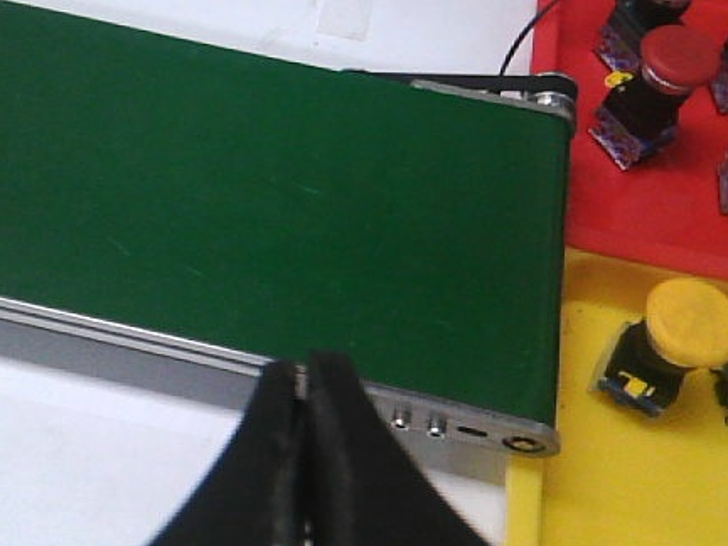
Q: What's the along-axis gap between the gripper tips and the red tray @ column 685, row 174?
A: The red tray @ column 685, row 174 is 33.7 cm ahead.
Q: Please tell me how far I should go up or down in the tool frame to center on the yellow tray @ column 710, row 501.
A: Nudge it 18.2 cm down.
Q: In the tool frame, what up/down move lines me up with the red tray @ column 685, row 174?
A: You'd move 7.9 cm down.
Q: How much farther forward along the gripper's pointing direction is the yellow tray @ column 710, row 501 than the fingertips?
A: It's 20.0 cm.
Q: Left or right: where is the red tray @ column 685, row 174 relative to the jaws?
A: Going by the photo, right.
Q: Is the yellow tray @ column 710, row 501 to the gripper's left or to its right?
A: It's right for the yellow tray @ column 710, row 501.
